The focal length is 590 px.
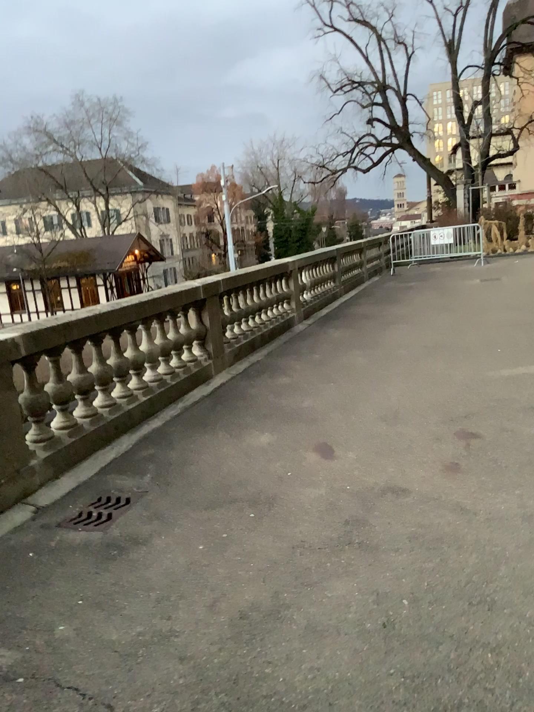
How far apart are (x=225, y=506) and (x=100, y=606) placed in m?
0.98

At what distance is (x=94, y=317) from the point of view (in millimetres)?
4770

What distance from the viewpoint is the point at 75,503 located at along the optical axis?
12.4ft

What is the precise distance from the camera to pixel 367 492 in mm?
3348

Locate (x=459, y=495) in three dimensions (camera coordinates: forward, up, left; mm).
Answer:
(3152, -787, -1035)

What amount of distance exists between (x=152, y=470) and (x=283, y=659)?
7.35ft

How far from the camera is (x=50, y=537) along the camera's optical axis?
11.0 ft

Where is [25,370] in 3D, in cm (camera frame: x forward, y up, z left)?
(392, -15, 161)

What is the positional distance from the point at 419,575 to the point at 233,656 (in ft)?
2.83

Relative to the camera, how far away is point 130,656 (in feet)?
7.19

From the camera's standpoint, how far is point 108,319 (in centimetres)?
489

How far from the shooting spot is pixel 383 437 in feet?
13.6

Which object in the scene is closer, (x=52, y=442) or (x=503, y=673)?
(x=503, y=673)

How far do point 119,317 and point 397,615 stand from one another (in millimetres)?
3483

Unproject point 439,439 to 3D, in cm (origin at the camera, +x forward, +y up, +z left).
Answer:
(398, -62, -118)

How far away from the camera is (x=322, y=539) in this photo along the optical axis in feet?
9.43

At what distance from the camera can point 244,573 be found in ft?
8.75

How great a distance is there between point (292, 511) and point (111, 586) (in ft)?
3.34

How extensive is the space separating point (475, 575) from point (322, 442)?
5.90 feet
